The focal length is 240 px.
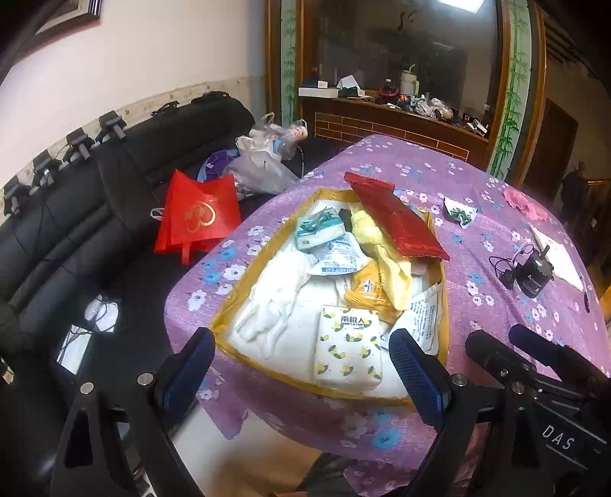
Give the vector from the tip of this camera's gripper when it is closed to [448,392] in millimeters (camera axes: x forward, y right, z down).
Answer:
(-71, 51, 10)

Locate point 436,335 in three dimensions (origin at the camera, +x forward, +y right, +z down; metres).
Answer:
(0.171, 0.116, 0.062)

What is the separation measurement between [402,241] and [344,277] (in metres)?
0.074

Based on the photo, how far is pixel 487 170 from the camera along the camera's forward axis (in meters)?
0.978

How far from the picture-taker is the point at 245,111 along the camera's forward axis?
1204 mm

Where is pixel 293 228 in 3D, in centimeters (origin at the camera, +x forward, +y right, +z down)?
(29.3, -1.0, -4.4)

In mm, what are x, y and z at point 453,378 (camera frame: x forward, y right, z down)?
(66, 56, 43)

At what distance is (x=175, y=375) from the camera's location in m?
0.069

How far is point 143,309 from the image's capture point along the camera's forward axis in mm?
599

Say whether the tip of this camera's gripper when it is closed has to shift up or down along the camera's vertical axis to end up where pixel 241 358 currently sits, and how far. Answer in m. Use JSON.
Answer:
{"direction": "down", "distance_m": 0.036}

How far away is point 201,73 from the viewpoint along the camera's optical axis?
98.7 cm

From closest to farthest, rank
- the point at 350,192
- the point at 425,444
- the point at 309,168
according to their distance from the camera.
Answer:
1. the point at 425,444
2. the point at 350,192
3. the point at 309,168

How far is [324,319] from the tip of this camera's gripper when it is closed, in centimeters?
7.3

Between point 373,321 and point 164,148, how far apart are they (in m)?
1.115

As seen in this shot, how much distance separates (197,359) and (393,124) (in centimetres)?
140.3

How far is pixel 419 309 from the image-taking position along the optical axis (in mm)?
209

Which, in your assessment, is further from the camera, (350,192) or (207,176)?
(207,176)

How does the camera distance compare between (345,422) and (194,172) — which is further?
(194,172)

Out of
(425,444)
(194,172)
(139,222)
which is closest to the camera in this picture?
(425,444)

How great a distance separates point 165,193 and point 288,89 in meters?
1.142

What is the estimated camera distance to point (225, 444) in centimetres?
57.7

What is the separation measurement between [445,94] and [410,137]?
0.410 m

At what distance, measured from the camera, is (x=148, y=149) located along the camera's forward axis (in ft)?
2.560

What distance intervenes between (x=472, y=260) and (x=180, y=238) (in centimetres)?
78.4

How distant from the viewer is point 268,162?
3.037 feet

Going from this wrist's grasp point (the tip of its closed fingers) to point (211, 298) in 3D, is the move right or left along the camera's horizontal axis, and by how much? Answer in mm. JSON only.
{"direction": "left", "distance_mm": 98}
